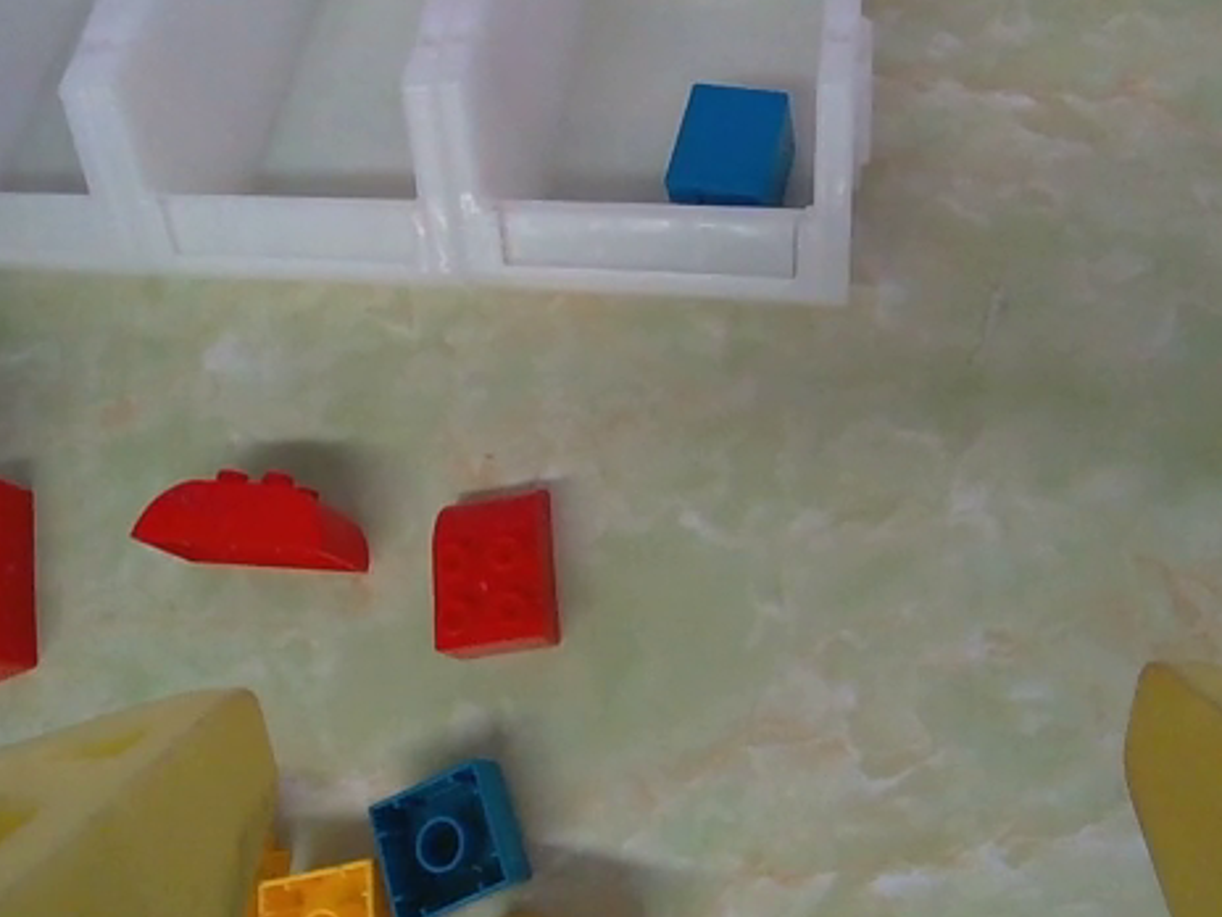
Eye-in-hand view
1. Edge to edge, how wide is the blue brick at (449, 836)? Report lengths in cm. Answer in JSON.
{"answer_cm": 3.6}
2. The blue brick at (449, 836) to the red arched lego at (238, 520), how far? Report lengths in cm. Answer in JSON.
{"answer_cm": 11.0}
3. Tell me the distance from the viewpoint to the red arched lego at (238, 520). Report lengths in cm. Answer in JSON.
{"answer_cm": 30.4}
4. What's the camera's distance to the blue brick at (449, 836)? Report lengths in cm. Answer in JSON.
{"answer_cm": 27.4}
